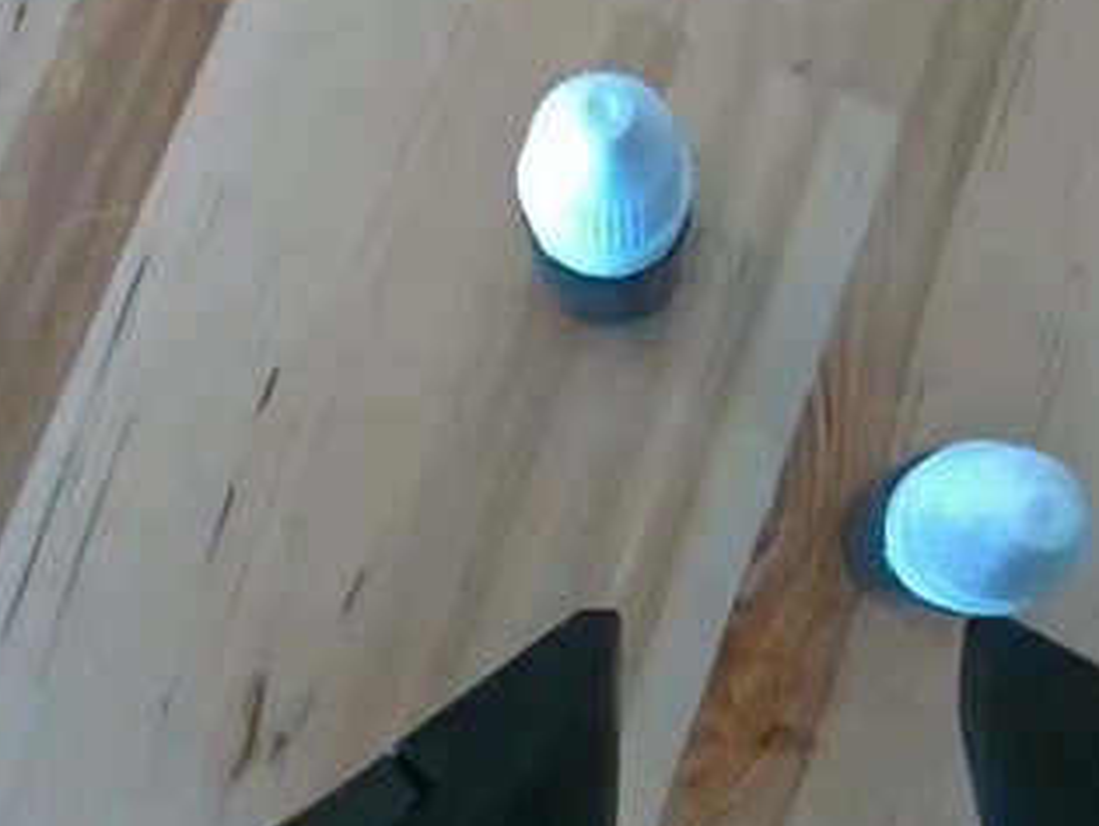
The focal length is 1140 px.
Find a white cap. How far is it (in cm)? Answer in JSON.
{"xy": [603, 173], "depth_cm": 10.7}
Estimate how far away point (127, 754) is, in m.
0.137
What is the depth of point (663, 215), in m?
0.116
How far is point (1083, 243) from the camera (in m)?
0.154
